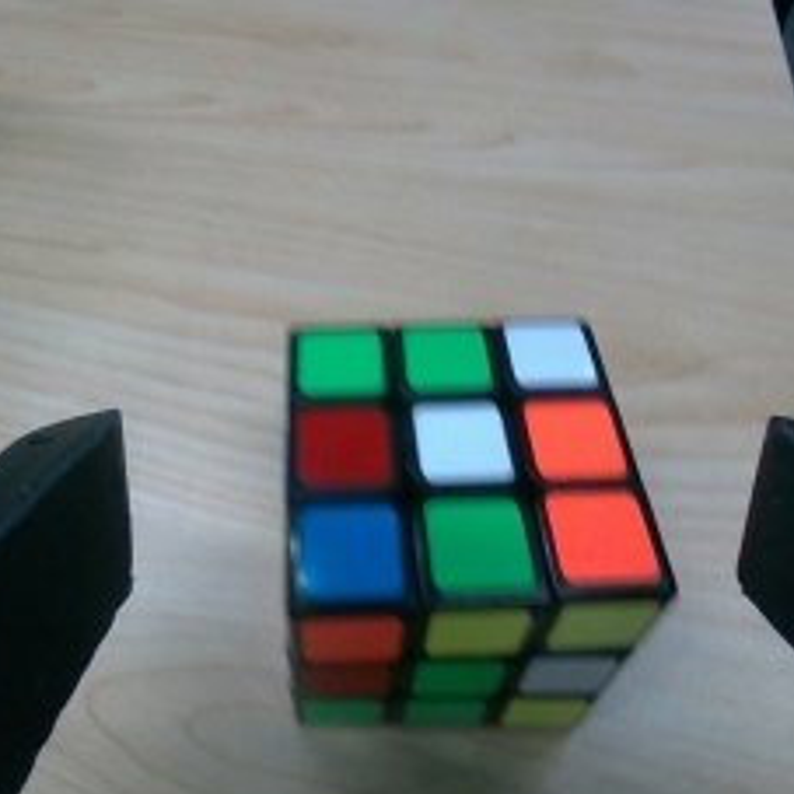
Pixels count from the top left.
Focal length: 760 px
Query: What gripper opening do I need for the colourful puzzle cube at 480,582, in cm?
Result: Best guess: 5.4 cm.
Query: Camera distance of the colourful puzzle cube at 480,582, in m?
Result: 0.107 m from the camera.
